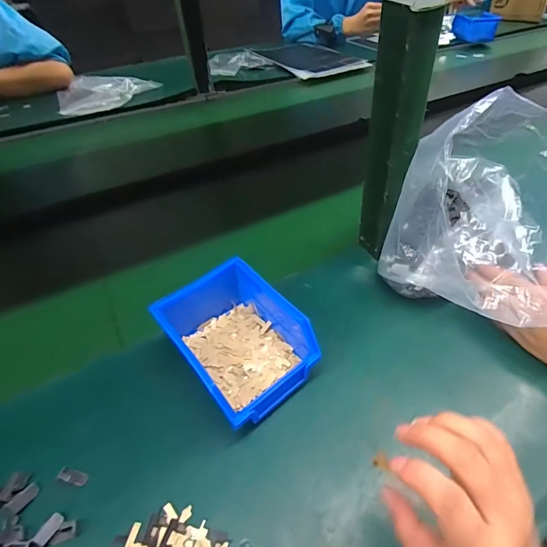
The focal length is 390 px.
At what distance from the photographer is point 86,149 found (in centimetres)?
90.2

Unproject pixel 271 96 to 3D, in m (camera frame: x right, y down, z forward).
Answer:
(0.002, -0.467, 1.013)

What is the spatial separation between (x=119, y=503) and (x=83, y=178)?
0.759 metres

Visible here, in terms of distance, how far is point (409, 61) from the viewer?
0.337m

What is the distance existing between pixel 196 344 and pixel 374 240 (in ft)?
0.812

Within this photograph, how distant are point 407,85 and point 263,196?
440 millimetres

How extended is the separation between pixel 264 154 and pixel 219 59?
23.15 inches

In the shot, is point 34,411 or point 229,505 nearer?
point 229,505

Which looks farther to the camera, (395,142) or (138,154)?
(138,154)

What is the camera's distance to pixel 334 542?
0.329 metres

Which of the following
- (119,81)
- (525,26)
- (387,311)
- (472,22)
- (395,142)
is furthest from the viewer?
(525,26)

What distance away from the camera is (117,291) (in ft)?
1.871

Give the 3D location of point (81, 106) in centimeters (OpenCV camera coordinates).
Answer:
(-43.1, -38.8, 95.0)

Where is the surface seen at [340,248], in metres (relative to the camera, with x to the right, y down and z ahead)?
(0.101, -0.039, 0.567)

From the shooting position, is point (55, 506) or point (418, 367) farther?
point (418, 367)

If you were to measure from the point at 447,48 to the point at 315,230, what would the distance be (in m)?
1.036

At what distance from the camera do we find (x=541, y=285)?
37.5 centimetres

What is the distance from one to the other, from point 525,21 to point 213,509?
74.88 inches

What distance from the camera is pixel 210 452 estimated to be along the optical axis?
0.378 m

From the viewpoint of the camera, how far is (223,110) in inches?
38.89

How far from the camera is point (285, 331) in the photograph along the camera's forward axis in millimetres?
434

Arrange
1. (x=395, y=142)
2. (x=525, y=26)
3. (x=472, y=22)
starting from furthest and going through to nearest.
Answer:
(x=525, y=26) > (x=472, y=22) > (x=395, y=142)

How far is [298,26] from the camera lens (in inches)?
49.04
